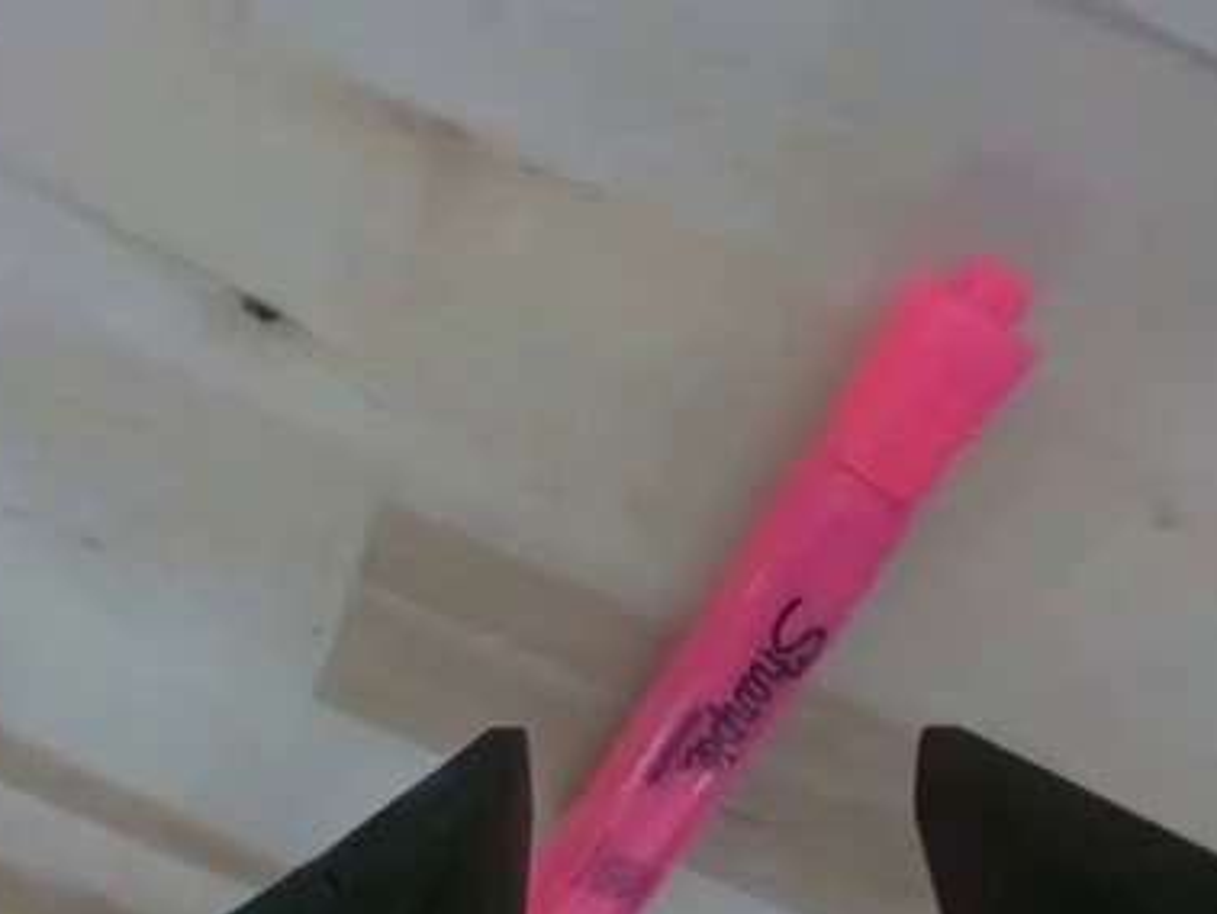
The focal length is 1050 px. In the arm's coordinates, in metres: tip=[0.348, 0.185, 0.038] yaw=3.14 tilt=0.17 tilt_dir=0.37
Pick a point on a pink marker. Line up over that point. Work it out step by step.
Pink marker: pixel (767, 654)
Going straight down, the gripper lands at: (742, 627)
Error right in the picture ~ 0.003 m
Error up in the picture ~ -0.004 m
Picture right, in the arm's axes = (cos(yaw), sin(yaw)) = (cos(3.14), sin(3.14)) = (-1.000, 0.002)
Picture up, in the arm's axes = (-sin(yaw), cos(yaw)) = (-0.002, -1.000)
Move = error right * picture right + error up * picture up = 0.003 * (-1.000, 0.002) + (-0.004) * (-0.002, -1.000) = (-0.003, 0.004) m
New position = tip + move = (0.348, 0.185) + (-0.003, 0.004) = (0.345, 0.189) m
Distance to move = sqrt((-0.003)**2 + 0.004**2) = 0.005 m
Already lined up (within 0.02 m)? 0.005 < 0.02, so yes
